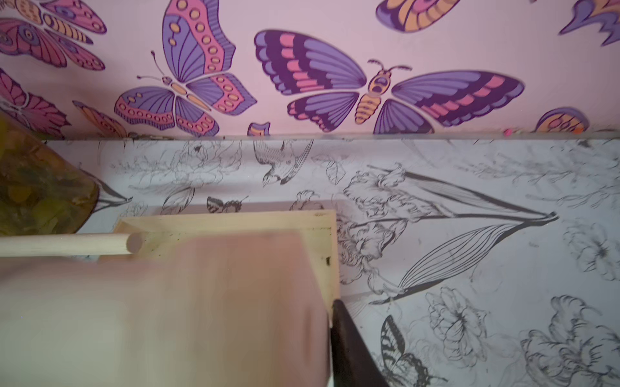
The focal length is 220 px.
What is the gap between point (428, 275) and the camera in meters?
0.249

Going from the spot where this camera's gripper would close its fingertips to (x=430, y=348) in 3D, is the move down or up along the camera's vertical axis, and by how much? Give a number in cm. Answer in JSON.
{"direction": "down", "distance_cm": 9.6}

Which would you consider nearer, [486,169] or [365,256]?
[365,256]

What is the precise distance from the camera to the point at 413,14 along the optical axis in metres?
0.259

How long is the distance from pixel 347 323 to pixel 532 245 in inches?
11.87

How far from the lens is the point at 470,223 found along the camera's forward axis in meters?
0.273

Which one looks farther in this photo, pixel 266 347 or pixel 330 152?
pixel 330 152

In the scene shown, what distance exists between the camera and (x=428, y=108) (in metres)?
0.346

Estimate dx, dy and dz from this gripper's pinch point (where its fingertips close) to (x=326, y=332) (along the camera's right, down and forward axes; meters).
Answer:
(0.006, -0.013, -0.034)

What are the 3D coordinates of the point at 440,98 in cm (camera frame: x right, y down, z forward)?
(20.7, -13.0, 33.2)

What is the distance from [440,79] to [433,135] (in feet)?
0.284

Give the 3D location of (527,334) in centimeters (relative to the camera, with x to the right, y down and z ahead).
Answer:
(21.6, 13.1, 21.0)

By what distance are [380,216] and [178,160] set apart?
1.184 ft

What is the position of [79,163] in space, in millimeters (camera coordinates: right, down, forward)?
(-446, -48, 431)

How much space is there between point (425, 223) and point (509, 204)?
0.357 ft

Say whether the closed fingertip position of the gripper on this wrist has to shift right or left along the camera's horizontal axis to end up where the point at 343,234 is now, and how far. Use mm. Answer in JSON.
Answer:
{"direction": "right", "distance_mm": 51}

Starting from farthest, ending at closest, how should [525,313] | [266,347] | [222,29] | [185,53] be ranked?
[185,53], [222,29], [525,313], [266,347]

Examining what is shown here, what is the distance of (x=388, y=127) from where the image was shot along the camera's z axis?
385mm

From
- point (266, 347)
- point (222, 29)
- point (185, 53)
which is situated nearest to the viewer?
point (266, 347)

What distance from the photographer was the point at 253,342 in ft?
0.213

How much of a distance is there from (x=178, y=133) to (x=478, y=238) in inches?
21.33

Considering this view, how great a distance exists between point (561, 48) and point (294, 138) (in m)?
0.364

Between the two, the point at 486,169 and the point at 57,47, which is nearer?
the point at 486,169

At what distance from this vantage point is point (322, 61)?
31.4 centimetres

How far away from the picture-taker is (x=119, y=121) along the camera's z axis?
1.486 ft

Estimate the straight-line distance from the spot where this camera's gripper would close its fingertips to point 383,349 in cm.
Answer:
17.9

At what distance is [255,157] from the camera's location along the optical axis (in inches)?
15.00
